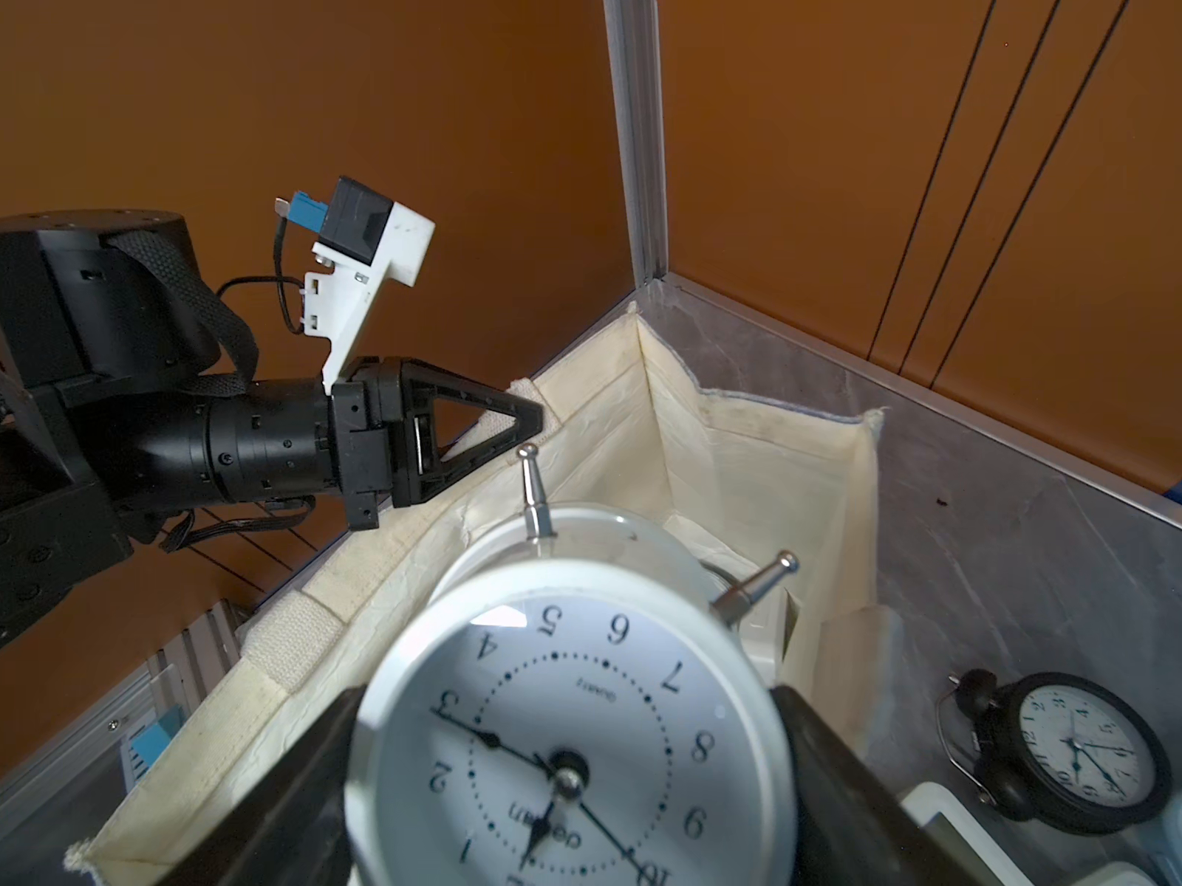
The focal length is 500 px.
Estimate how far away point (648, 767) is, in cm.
8.1
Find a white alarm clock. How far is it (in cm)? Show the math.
Pixel: (570, 746)
Edge pixels: (380, 664), (752, 666)
Apparent span = sqrt((752 - 380)^2 + (666 - 664)^2) = 372 px
True span: about 5.7 cm
Distance = focal length * true span / apparent span = 500 * 5.7 / 372 = 7.7 cm
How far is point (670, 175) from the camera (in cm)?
68.2
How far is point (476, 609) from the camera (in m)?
0.08
